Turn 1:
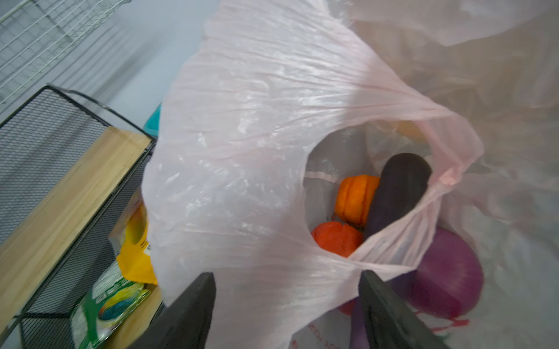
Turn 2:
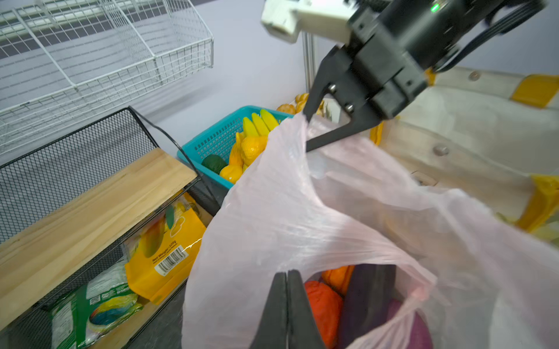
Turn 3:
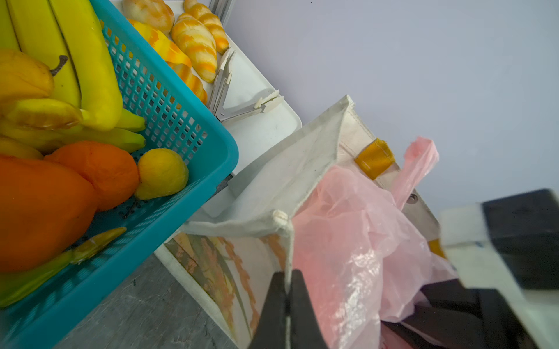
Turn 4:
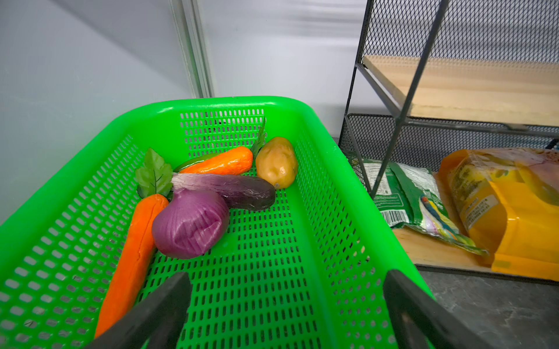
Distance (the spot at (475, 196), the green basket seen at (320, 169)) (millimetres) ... 171
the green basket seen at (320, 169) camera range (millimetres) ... 215
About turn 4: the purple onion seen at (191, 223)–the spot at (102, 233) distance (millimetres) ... 91
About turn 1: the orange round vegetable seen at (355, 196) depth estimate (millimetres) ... 219
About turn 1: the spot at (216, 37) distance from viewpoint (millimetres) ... 116
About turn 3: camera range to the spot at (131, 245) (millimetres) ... 144
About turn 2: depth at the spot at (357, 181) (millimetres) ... 174
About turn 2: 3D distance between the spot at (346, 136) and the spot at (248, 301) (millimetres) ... 147
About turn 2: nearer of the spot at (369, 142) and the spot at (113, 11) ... spot at (369, 142)
